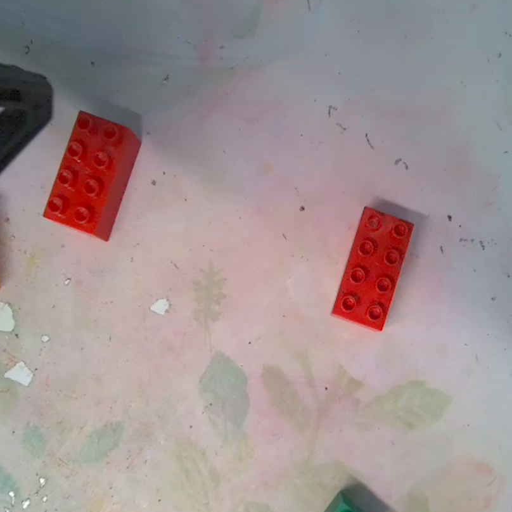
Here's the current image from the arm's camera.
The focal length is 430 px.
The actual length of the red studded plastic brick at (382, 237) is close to 6.3 centimeters.
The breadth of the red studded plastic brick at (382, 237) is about 3.2 centimeters.
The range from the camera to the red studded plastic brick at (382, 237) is 25.8 centimeters.
